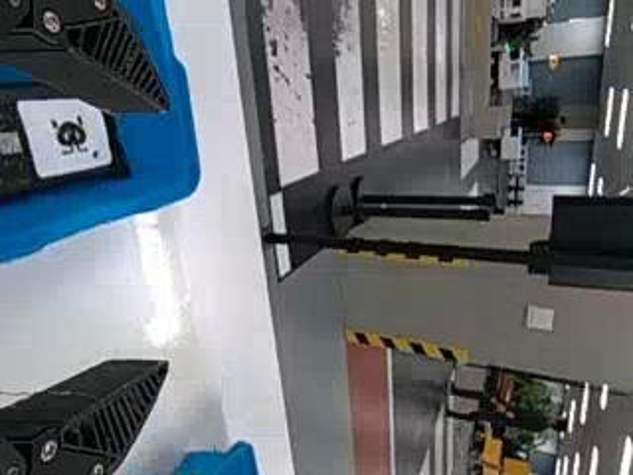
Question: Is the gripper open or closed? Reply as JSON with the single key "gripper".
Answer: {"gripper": "open"}

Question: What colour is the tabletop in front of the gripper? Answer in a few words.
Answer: It is white.

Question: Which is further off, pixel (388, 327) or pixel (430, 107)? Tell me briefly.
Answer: pixel (430, 107)

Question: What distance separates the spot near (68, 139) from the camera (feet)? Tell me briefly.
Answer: The spot near (68, 139) sits about 1.1 feet away.

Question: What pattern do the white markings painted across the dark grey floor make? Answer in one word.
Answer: Stripes

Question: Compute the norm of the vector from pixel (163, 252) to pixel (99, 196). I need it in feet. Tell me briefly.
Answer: Somewhere around 0.4 feet.

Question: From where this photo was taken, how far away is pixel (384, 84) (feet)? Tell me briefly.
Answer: 10.7 feet from the camera.

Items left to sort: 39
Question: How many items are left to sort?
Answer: 39 items

